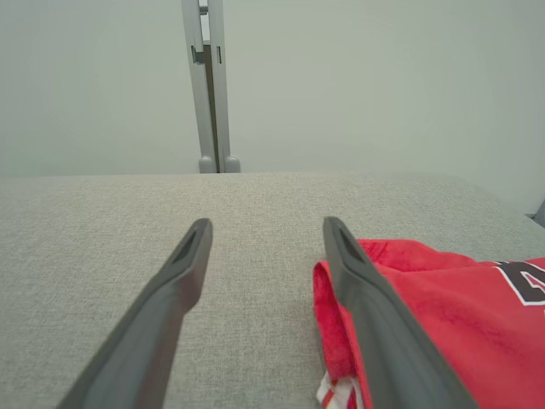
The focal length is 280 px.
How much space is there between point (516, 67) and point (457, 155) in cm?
23.2

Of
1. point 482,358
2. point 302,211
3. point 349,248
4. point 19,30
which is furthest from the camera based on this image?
point 19,30

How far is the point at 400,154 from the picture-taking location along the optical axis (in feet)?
2.514

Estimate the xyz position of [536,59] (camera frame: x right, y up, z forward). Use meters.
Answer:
(0.602, 0.331, 0.638)

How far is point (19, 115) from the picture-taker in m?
0.655

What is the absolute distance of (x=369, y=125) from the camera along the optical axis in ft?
2.372

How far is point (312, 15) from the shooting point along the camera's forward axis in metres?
0.593

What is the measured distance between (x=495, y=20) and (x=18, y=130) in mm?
1156

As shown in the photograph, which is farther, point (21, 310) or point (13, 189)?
point (13, 189)

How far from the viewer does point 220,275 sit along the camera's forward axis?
224mm

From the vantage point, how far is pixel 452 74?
25.96 inches

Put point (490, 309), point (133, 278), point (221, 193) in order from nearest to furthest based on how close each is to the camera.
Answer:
point (490, 309) → point (133, 278) → point (221, 193)

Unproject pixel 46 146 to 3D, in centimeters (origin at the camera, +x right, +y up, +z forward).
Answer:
(-60.0, 15.3, 70.3)

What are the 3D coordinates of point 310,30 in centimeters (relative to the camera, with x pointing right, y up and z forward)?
(8.2, 37.8, 60.8)

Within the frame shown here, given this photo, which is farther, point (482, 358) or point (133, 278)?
point (133, 278)

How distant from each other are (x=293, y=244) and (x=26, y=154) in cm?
83.8

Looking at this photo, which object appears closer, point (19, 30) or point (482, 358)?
point (482, 358)

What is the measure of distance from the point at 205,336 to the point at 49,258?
0.162 metres

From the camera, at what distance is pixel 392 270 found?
0.179m

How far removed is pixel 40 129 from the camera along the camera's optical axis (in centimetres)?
67.9

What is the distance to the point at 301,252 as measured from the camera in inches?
9.87

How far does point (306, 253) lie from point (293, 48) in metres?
0.543

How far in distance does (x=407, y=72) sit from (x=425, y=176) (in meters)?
0.377
